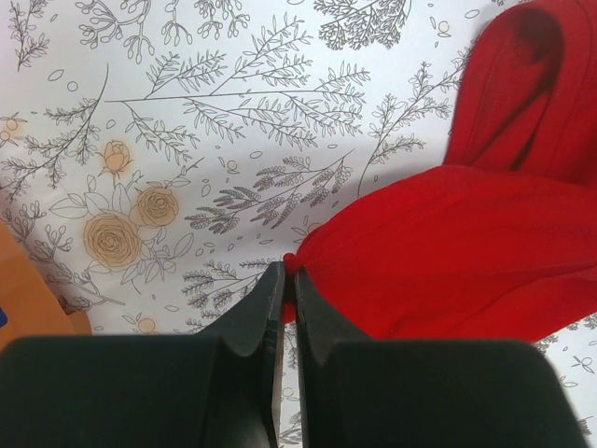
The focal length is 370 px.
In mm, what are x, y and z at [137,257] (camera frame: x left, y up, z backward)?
(104, -20, -246)

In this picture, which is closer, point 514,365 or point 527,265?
point 514,365

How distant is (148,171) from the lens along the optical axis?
23.1 cm

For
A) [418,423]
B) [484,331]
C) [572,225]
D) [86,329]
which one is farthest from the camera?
[86,329]

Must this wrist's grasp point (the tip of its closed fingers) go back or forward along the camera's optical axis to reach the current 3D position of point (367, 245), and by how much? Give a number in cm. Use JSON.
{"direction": "forward", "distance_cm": 4.5}

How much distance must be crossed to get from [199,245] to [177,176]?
4.6cm

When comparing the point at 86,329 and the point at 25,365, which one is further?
the point at 86,329

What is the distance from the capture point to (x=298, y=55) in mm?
211

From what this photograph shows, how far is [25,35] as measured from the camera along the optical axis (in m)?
0.213

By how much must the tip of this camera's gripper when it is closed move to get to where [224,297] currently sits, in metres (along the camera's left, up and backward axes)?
(0.045, -0.030, -0.103)

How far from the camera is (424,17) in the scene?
0.204m

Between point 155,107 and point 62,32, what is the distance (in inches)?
2.62

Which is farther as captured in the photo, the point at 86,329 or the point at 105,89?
the point at 86,329

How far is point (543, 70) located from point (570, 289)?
0.132 m

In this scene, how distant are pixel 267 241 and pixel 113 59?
0.143m

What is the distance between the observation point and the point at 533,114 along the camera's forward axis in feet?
0.689

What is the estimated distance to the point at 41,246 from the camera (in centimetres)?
24.6

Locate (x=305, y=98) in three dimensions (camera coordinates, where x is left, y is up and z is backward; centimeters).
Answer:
(-0.9, 7.7, -21.7)

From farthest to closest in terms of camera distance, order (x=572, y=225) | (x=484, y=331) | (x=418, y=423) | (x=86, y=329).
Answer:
(x=86, y=329) → (x=484, y=331) → (x=572, y=225) → (x=418, y=423)

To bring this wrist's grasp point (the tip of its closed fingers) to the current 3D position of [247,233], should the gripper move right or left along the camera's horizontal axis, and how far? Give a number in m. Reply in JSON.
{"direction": "left", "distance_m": 0.027}

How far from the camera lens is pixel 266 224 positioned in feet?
0.780

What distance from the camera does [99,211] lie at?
0.239m

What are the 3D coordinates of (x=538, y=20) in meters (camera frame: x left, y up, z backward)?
(-0.134, 0.112, -0.196)

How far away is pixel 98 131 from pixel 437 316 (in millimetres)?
241

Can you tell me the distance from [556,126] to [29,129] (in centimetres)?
31.8

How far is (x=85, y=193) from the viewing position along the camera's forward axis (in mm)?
236

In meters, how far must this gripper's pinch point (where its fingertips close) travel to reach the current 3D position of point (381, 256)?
0.074
